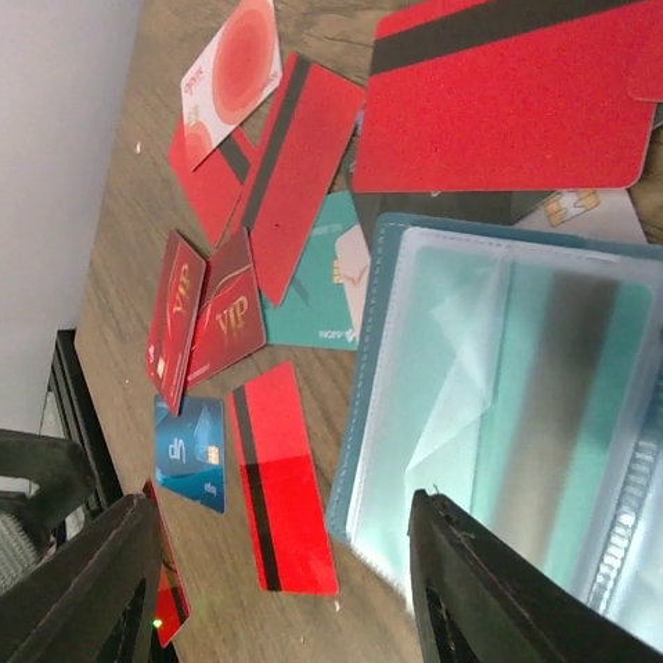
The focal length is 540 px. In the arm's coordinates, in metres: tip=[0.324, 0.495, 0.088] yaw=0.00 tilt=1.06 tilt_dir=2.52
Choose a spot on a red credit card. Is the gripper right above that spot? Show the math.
Red credit card: pixel (278, 483)
Going straight down, the gripper lands at: (505, 486)
Offset right in the image ≈ -0.102 m
Offset up in the image ≈ -0.015 m
Image right, in the arm's axes = (cos(yaw), sin(yaw)) = (cos(0.00), sin(0.00)) = (1.000, 0.000)
Image up, in the arm's axes = (-sin(yaw), cos(yaw)) = (0.000, 1.000)
Move = offset right · image right + offset up · image up = -0.102 · (1.000, 0.000) + (-0.015) · (0.000, 1.000) = (-0.102, -0.015) m
Goal = tip + move = (0.324, 0.495) + (-0.102, -0.015) = (0.222, 0.480) m
Distance to move = √((-0.102)² + (-0.015)²) = 0.103 m
Lined up (within 0.02 m)? 0.103 ≥ 0.02, so no
